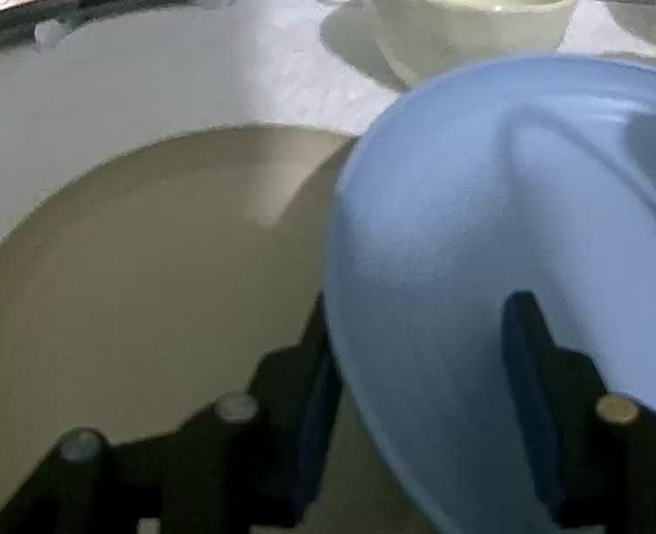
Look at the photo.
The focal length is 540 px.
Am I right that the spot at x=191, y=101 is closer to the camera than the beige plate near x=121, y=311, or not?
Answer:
No
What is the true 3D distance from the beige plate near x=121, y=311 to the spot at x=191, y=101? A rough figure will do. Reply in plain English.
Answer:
Estimated: 5 inches.
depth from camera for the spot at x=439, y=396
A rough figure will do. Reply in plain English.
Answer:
It's roughly 4 inches from the lens.
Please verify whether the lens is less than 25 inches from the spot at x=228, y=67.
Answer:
Yes
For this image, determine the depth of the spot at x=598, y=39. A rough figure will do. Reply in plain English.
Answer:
Looks like 12 inches.
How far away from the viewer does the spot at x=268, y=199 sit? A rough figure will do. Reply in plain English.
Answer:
8 inches or so.
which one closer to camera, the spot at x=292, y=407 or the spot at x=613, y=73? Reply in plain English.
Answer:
the spot at x=292, y=407
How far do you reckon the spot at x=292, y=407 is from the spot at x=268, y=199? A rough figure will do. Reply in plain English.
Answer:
It's about 5 inches.
